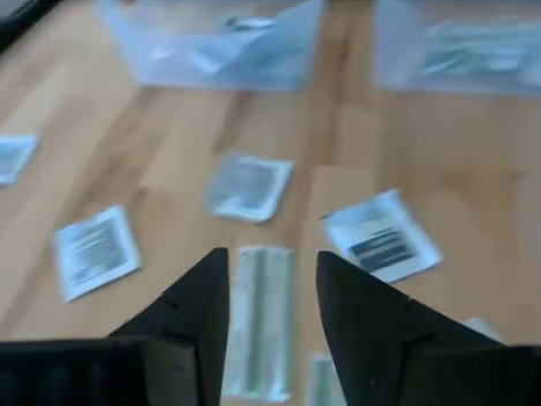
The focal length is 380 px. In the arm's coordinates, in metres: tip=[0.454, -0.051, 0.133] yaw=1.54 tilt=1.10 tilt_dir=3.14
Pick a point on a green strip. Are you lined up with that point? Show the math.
Green strip: pixel (261, 302)
Spot straight below the gripper: (278, 388)
Gap right in the picture ≈ -0.006 m
Gap up in the picture ≈ 0.047 m
Picture right, in the arm's axes = (cos(yaw), sin(yaw)) = (cos(1.54), sin(1.54)) = (0.031, 1.000)
Picture up, in the arm's axes = (-sin(yaw), cos(yaw)) = (-1.000, 0.031)
Move = gap right × picture right + gap up × picture up = -0.006 × (0.031, 1.000) + 0.047 × (-1.000, 0.031) = (-0.047, -0.005) m
Goal = tip + move = (0.454, -0.051) + (-0.047, -0.005) = (0.407, -0.056) m
Length of the move = √((-0.047)² + (-0.005)²) = 0.047 m
Lined up (within 0.02 m)? 0.047 ≥ 0.02, so no
